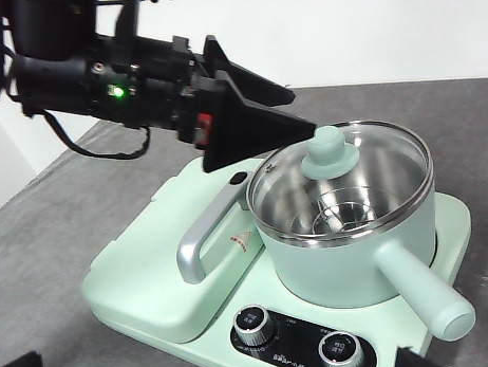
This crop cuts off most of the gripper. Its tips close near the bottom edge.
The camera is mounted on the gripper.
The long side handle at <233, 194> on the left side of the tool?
nope

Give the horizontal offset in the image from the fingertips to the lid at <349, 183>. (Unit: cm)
right by 11.5 centimeters

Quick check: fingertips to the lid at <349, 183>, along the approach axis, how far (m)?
0.307 meters

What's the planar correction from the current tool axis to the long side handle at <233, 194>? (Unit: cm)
right by 1.7 centimeters, then down by 4.9 centimeters

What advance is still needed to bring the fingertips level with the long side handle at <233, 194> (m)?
0.371 meters

